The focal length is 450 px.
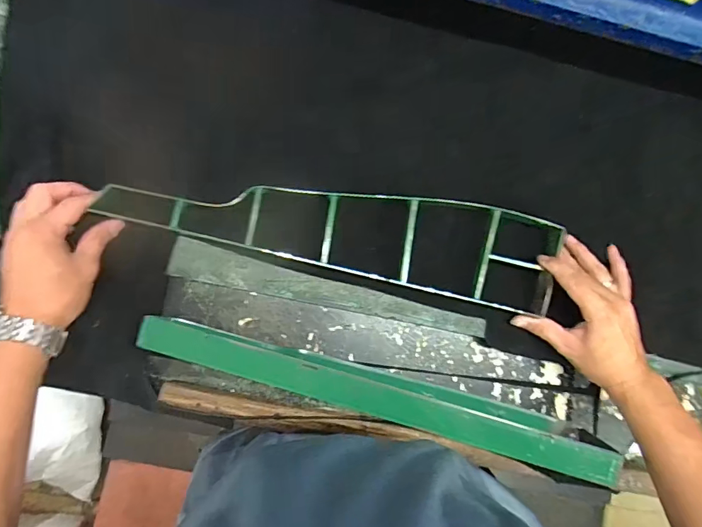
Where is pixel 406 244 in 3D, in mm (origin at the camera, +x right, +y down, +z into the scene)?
(58, -20, 474)

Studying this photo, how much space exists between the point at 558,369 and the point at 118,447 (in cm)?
123.8

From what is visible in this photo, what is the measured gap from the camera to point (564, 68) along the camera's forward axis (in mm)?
493

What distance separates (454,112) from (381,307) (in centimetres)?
22.9

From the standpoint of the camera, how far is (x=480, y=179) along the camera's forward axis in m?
0.516

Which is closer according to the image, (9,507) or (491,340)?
(9,507)

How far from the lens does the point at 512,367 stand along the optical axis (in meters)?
0.537

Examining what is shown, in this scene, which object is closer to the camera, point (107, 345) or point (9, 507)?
point (9, 507)

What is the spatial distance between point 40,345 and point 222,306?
173 millimetres

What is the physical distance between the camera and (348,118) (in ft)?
1.582

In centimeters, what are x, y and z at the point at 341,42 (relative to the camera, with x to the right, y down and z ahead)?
(-1.0, -23.7, 48.0)

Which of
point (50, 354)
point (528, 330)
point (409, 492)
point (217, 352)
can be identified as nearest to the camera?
point (409, 492)

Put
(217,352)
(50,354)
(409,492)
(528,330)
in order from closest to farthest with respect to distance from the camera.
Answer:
1. (409,492)
2. (50,354)
3. (217,352)
4. (528,330)

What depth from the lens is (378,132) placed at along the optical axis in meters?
0.487

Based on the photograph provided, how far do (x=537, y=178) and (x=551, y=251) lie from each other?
91mm

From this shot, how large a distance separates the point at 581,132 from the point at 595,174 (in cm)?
5.8

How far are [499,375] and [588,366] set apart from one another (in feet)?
0.321

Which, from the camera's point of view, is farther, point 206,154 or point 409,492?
point 206,154

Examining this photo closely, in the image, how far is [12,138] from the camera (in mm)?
460

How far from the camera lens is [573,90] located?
504 millimetres

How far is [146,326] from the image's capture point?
449 millimetres

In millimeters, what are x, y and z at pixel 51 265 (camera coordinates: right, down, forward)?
(-262, 1, 393)

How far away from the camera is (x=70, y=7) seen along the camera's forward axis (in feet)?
1.563
